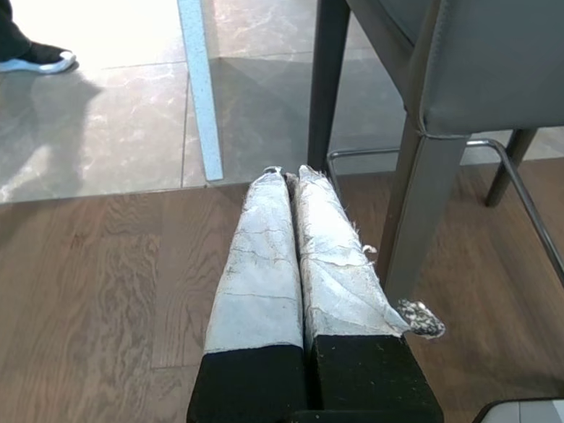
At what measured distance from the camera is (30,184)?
1.119 metres

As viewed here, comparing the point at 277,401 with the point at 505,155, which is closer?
the point at 277,401

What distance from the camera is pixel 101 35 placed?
1672 mm

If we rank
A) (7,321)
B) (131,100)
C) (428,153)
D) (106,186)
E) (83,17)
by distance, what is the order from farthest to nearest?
(83,17) → (131,100) → (106,186) → (7,321) → (428,153)

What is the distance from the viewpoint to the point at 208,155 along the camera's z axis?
107.3cm

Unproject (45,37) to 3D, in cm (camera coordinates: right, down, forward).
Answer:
(-87.5, -64.8, 166.7)

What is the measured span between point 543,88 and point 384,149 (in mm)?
799

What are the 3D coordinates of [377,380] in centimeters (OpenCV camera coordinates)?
(1.6, 2.7, 7.7)

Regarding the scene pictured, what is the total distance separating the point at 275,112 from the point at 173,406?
840 mm

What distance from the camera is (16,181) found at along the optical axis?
3.684 feet

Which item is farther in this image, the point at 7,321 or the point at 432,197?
the point at 7,321

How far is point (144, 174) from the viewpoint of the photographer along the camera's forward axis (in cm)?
114.7

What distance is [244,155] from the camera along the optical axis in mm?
1194

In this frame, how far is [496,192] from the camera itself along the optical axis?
41.12 inches

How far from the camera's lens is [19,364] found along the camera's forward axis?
2.645 ft

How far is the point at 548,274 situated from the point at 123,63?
135.0 centimetres

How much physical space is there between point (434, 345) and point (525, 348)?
0.512ft

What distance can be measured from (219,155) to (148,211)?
209mm

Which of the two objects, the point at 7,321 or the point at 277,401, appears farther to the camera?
the point at 7,321

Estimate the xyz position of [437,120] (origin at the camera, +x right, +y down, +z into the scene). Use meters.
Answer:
(0.114, -0.067, 0.352)

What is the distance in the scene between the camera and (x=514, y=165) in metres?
0.961

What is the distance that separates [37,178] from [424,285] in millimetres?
941

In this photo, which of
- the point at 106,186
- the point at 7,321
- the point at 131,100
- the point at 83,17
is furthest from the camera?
the point at 83,17
